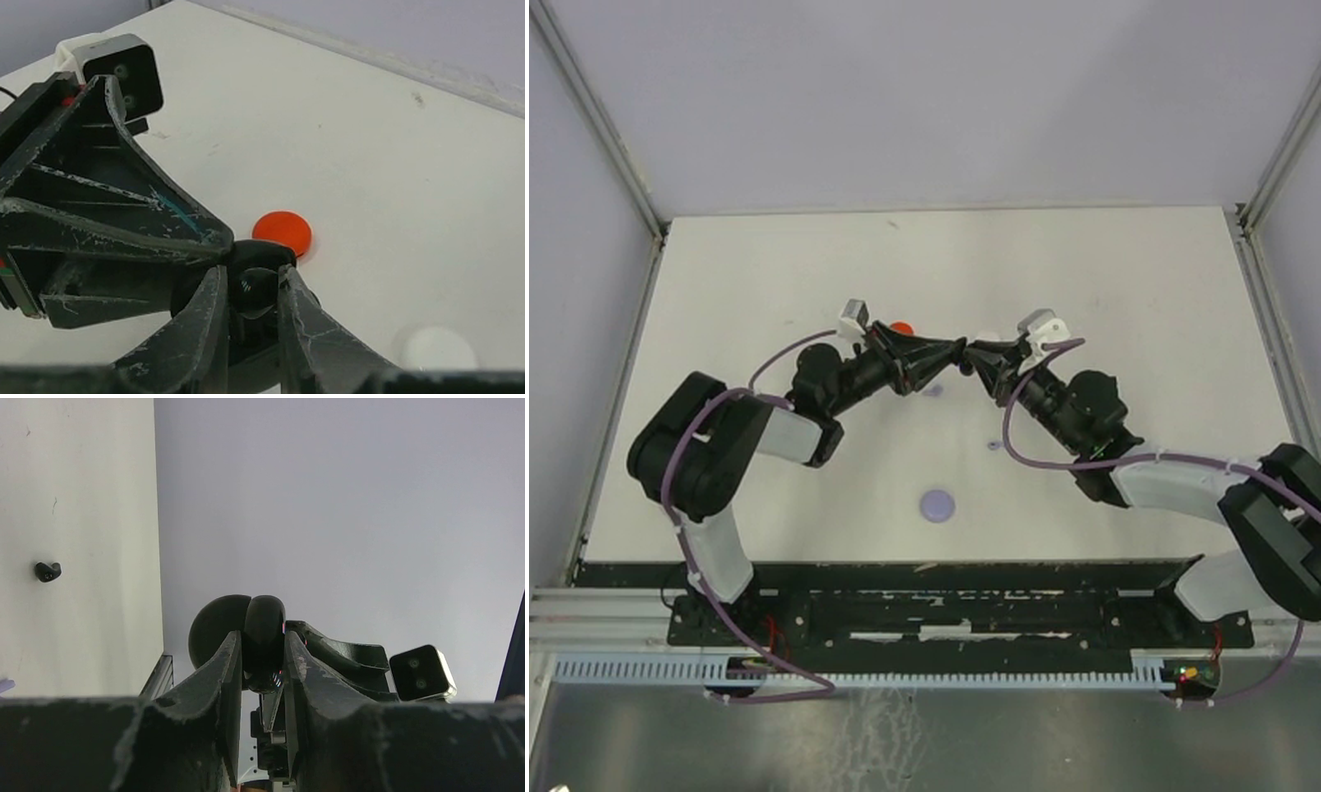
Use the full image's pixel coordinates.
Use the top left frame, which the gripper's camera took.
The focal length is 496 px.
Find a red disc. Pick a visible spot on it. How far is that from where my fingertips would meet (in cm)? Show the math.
Where the fingertips would meet: at (256, 277), depth ≈ 14.9 cm
Red disc: at (282, 229), depth ≈ 40.2 cm
Ahead = object depth - fingertip depth = 40.2 - 14.9 = 25.3 cm
Right of the fingertips ≈ 1.9 cm
Down from the fingertips ≈ -0.9 cm
Straight-line distance = √(ahead² + right² + down²) = √(25.3² + 1.9² + (-0.9)²) = 25.4 cm
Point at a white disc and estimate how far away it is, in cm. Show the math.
Position in the image: (436, 349)
Opposite edges: (399, 349), (470, 347)
Apparent size = √((470 - 399)² + (349 - 347)²) = 71 px
Physical size ≈ 4.5 cm
Depth = focal length × physical size / apparent size = 496 × 4.5 / 71 = 31.4 cm
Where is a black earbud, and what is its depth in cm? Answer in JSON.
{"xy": [257, 288], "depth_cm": 16.6}
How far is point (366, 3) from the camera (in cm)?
58.5
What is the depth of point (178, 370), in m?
0.07
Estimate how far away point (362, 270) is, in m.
0.39
